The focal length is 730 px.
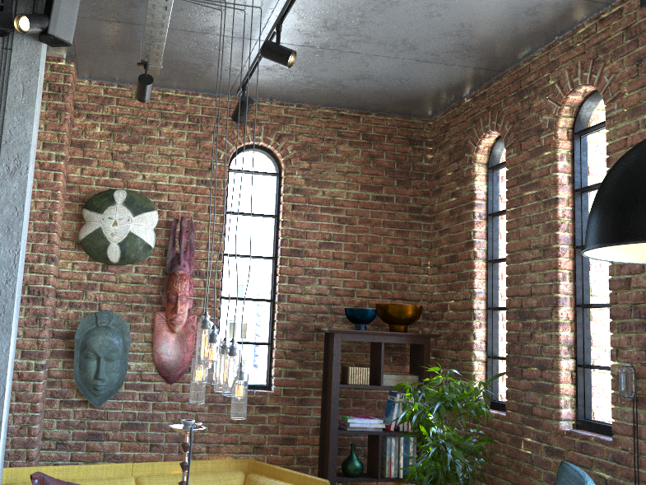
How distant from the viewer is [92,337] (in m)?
4.70

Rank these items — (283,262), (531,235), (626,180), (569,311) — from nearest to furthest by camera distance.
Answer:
1. (626,180)
2. (569,311)
3. (531,235)
4. (283,262)

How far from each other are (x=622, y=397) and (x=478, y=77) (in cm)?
224

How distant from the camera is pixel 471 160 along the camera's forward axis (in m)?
4.97

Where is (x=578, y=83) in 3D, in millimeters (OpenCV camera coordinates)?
(1329, -834, 3899)

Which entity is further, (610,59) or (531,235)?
(531,235)

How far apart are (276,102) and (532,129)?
1901 mm

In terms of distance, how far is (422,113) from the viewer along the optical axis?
5.57 metres

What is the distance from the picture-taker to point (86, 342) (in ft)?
15.4

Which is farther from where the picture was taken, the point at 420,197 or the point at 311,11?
the point at 420,197

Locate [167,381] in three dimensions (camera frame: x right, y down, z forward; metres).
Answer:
(-1.05, 0.94, 4.89)

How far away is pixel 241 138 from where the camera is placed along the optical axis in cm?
523

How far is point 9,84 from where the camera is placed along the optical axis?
3.37 m

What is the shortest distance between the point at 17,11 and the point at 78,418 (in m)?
2.64

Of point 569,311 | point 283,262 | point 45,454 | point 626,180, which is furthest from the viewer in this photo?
point 283,262

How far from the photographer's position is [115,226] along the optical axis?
188 inches

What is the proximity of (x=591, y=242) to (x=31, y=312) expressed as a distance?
11.8ft

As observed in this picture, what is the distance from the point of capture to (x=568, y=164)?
409 centimetres

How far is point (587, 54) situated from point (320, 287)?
93.4 inches

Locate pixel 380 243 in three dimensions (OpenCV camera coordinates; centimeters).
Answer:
(42, 0, 544)

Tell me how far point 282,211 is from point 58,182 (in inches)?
63.3

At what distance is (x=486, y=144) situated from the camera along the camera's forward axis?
4.92m

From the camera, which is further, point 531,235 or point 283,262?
point 283,262
